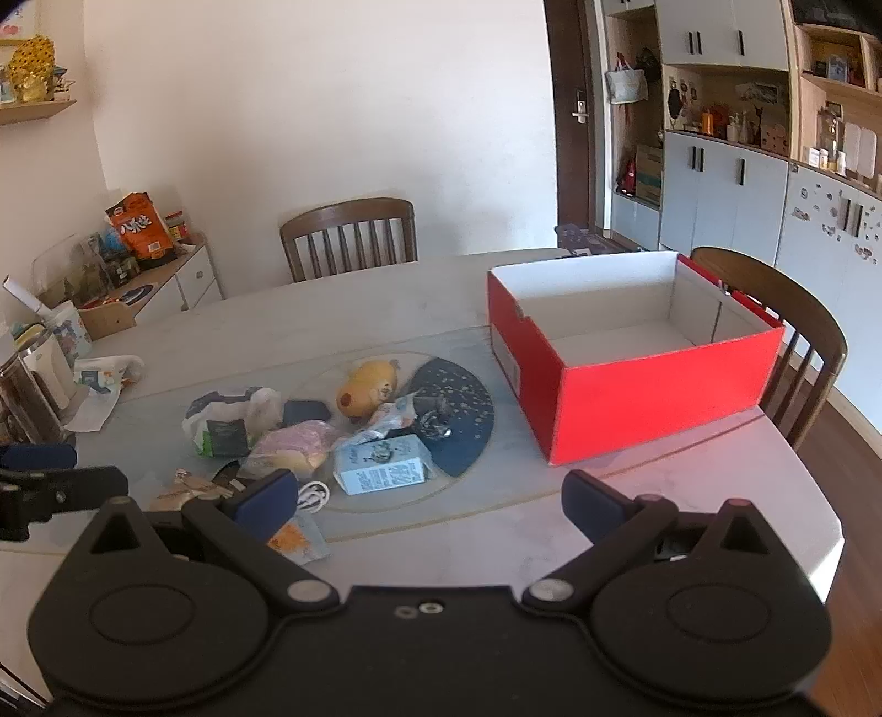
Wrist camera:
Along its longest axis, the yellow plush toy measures 82 millimeters.
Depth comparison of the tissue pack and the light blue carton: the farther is the tissue pack.
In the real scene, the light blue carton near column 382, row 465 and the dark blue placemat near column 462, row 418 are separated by 113 millimeters, point to point.
